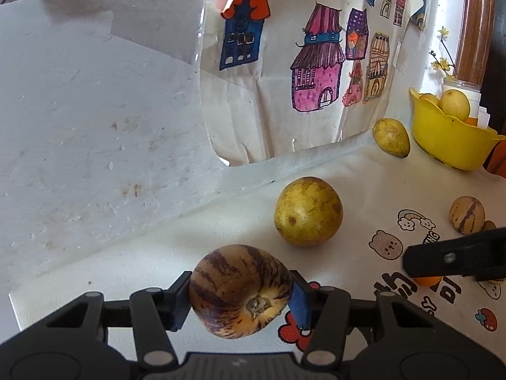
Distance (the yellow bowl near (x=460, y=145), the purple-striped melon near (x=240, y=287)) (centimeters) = 47.2
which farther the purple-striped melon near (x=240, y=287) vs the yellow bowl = yellow bowl
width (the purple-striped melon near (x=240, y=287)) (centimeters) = 4.6
